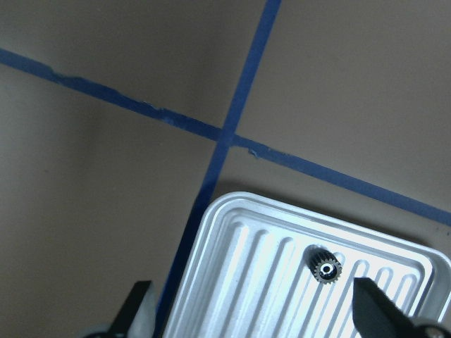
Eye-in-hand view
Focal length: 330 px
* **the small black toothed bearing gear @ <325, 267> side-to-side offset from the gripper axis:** right: 6.1 cm
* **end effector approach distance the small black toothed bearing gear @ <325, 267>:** 8.2 cm
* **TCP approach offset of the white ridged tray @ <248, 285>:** 8.9 cm
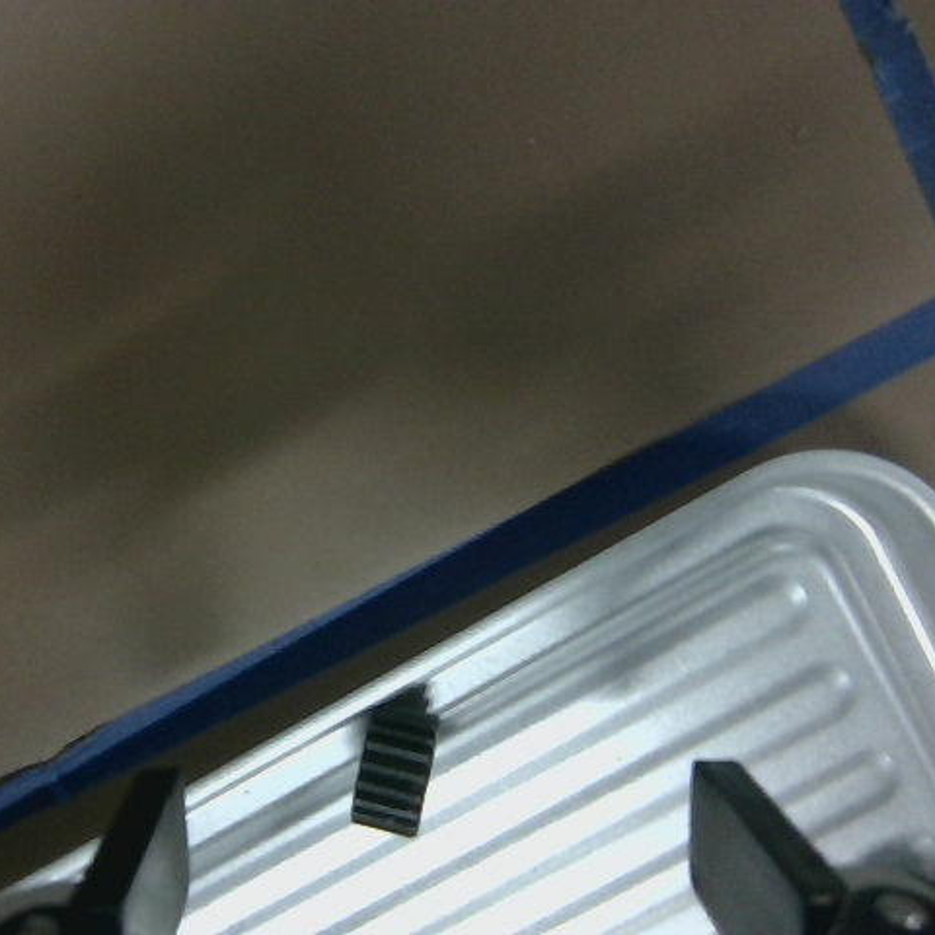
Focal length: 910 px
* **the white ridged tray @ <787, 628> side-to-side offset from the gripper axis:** right: 6.8 cm
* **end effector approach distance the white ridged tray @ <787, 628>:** 1.4 cm
